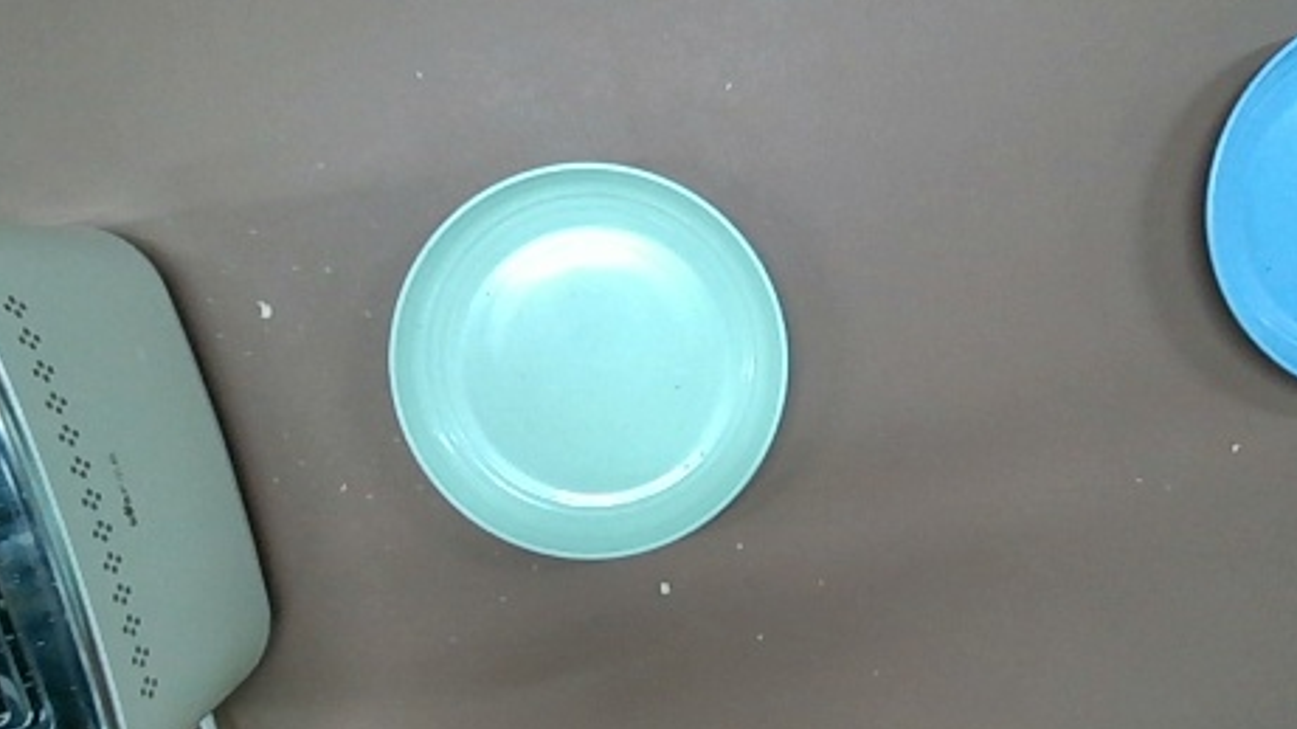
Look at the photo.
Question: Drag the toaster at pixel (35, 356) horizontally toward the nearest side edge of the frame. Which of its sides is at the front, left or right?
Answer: Left.

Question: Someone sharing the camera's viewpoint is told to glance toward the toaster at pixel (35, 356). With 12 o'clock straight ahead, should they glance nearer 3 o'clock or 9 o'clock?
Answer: 9 o'clock.

